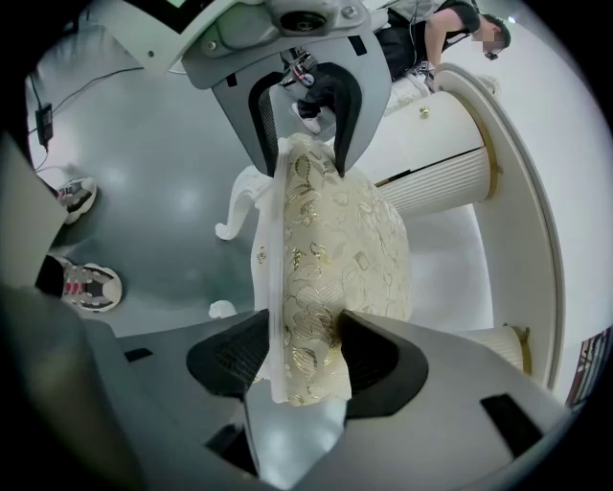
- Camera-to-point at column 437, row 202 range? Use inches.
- Approx. 13.2 inches
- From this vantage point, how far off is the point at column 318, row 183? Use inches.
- Approx. 5.0 inches
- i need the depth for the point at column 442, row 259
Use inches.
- Approx. 22.4 inches
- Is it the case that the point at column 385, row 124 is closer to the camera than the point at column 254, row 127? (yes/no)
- No
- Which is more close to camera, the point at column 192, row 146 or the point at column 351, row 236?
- The point at column 351, row 236
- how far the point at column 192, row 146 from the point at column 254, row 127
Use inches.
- Approx. 23.2 inches
